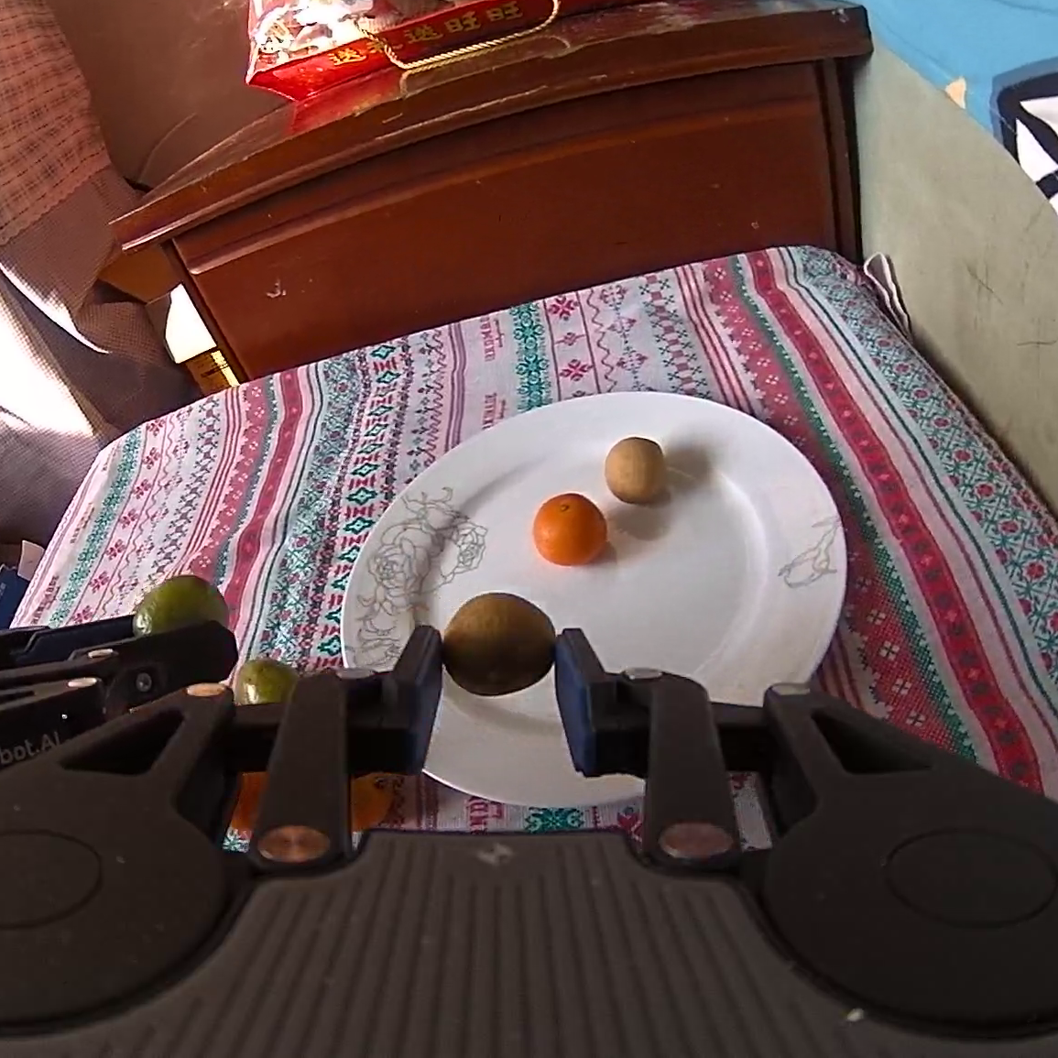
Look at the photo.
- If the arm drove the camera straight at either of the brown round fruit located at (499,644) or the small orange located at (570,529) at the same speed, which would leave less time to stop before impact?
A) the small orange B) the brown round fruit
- B) the brown round fruit
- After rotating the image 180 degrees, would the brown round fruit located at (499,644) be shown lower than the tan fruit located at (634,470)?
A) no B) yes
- A) no
